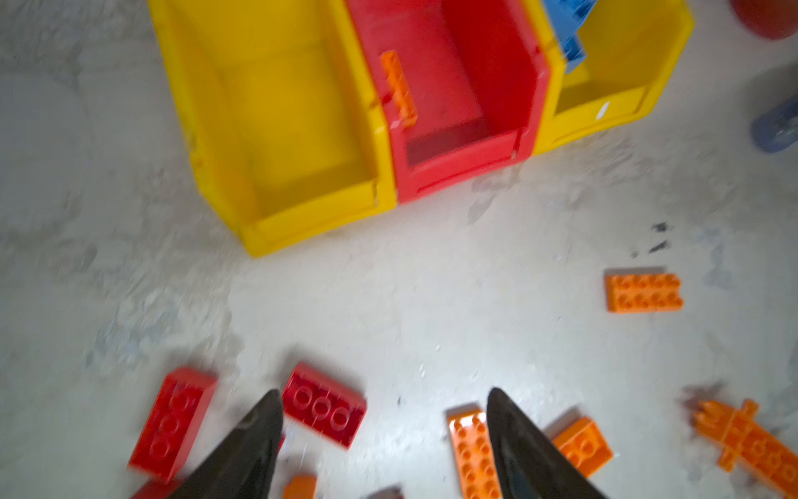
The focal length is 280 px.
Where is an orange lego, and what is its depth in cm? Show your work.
Pixel: (636, 293)
Edges: (607, 295), (678, 291)
Apparent span = sqrt((678 - 607)^2 + (295 - 291)^2) = 71 px
Physical span: about 6.7 cm
Distance from the camera = focal length * physical span / apparent span = 280 * 6.7 / 71 = 26.4 cm
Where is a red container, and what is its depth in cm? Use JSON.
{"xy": [472, 61], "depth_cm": 25.4}
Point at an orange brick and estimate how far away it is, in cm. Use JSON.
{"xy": [580, 442], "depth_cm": 23.4}
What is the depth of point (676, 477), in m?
0.248
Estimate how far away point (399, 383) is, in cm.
24.0
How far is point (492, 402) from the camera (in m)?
0.095
